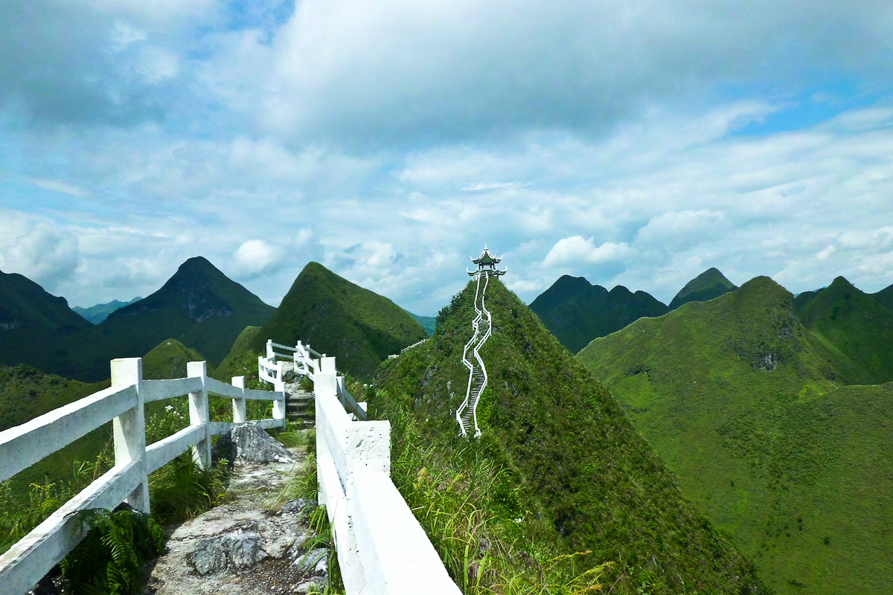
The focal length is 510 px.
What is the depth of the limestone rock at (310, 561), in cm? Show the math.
Edges: (292, 563), (326, 563)
Real size ≈ 22.8 cm
Apparent size = 326 - 292 = 34 px
Distance = focal length × real size / apparent size = 510 × 22.8 / 34 = 342.0 cm
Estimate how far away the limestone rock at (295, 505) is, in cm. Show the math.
Edges: (278, 512), (316, 504)
Real size ≈ 35.0 cm
Apparent size = √((316 - 278)² + (512 - 504)²) = 39 px
Distance = focal length × real size / apparent size = 510 × 35.0 / 39 = 457.7 cm
